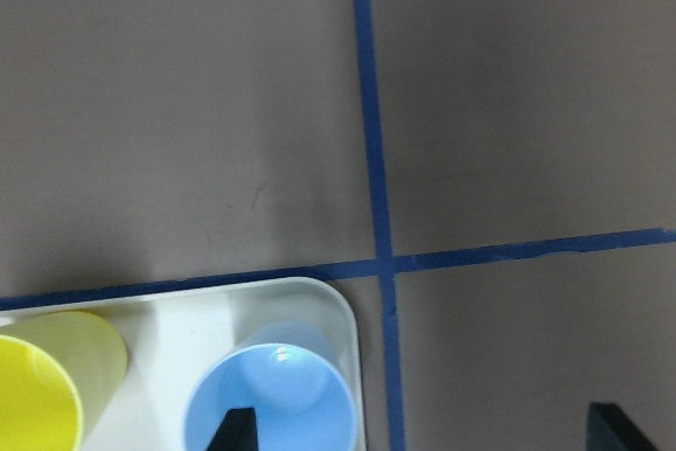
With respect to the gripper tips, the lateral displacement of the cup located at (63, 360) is 153 mm left.
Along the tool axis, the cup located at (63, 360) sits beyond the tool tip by 79 mm.
